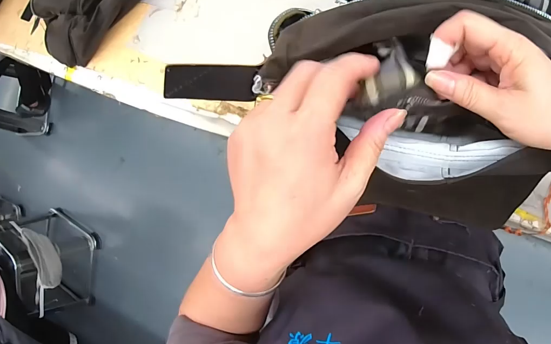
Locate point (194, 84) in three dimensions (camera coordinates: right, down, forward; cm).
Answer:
(-4.9, -5.0, 18.9)

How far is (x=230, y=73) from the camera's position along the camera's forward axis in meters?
0.19

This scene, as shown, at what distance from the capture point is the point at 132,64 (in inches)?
16.25

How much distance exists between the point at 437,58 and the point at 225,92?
0.446ft

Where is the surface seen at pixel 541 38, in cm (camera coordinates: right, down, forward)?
(17.0, -9.3, 15.6)

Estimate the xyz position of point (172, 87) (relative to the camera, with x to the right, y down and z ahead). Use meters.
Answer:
(-0.063, -0.049, 0.188)

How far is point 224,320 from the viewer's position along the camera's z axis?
0.885 ft

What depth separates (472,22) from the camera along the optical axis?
163 millimetres

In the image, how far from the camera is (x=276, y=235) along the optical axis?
188 millimetres

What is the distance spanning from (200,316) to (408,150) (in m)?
0.23

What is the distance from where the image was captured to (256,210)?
18.9 centimetres

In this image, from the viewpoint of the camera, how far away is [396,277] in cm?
28.7

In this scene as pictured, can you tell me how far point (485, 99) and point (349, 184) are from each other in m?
0.10

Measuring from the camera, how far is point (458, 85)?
182 millimetres

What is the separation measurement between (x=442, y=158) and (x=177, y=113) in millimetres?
333

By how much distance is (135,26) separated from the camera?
1.347 ft
